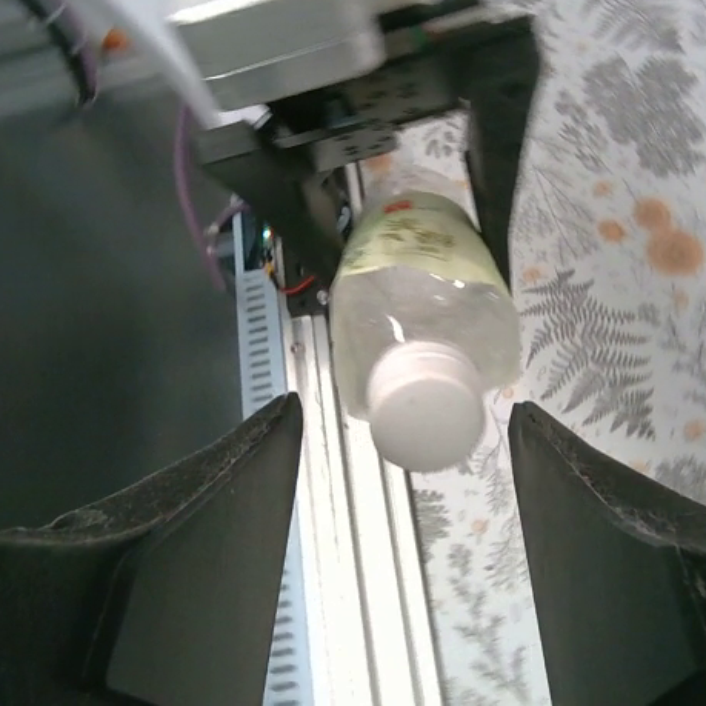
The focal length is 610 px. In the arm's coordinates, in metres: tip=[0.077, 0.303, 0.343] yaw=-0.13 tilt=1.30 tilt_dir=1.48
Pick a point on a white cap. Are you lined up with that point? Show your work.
White cap: at (425, 383)
Spot straight below the gripper: (405, 412)
Offset right in the image ≈ 0.006 m
Offset up in the image ≈ 0.006 m
Image right, in the arm's axes = (cos(yaw), sin(yaw)) = (cos(-0.13), sin(-0.13)) = (0.992, -0.130)
Image up, in the arm's axes = (-sin(yaw), cos(yaw)) = (0.130, 0.992)
Move = offset right × image right + offset up × image up = 0.006 × (0.992, -0.130) + 0.006 × (0.130, 0.992) = (0.007, 0.005) m
Goal = tip + move = (0.077, 0.303) + (0.007, 0.005) = (0.084, 0.308) m
Distance to move = √(0.007² + 0.005²) = 0.009 m
Lined up (within 0.02 m)? 0.009 < 0.02, so yes
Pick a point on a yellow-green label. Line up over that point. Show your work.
Yellow-green label: at (417, 229)
Spot straight below the gripper: (405, 412)
Offset right in the image ≈ -0.002 m
Offset up in the image ≈ 0.077 m
Image right, in the arm's axes = (cos(yaw), sin(yaw)) = (cos(-0.13), sin(-0.13)) = (0.992, -0.130)
Image up, in the arm's axes = (-sin(yaw), cos(yaw)) = (0.130, 0.992)
Move = offset right × image right + offset up × image up = -0.002 × (0.992, -0.130) + 0.077 × (0.130, 0.992) = (0.008, 0.077) m
Goal = tip + move = (0.077, 0.303) + (0.008, 0.077) = (0.085, 0.380) m
Distance to move = √(0.008² + 0.077²) = 0.077 m
Lined up to begin with (within 0.02 m)? 0.077 ≥ 0.02, so no
